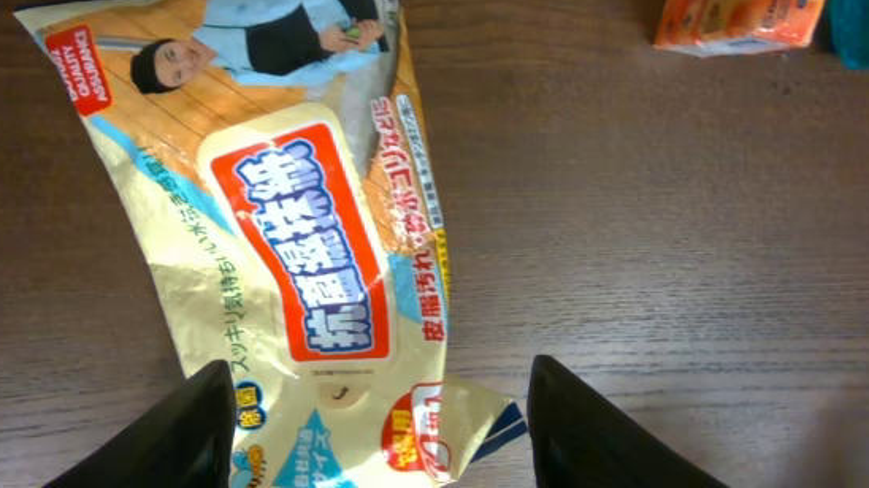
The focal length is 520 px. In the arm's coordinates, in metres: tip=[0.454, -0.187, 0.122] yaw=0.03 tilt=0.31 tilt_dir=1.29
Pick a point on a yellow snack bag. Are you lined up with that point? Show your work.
Yellow snack bag: pixel (233, 67)
Going straight down, the gripper lands at: (357, 263)
Offset right in the picture ≈ -0.040 m
Offset up in the picture ≈ 0.065 m
Picture right, in the arm's axes = (cos(yaw), sin(yaw)) = (cos(0.03), sin(0.03)) = (1.000, 0.030)
Picture up, in the arm's axes = (-sin(yaw), cos(yaw)) = (-0.030, 1.000)
Move = offset right × picture right + offset up × picture up = -0.040 × (1.000, 0.030) + 0.065 × (-0.030, 1.000) = (-0.042, 0.064) m
Target = tip + move = (0.454, -0.187) + (-0.042, 0.064) = (0.412, -0.123) m
Length of the move = √((-0.042)² + 0.064²) = 0.077 m
Lined up (within 0.02 m)? 0.077 ≥ 0.02, so no
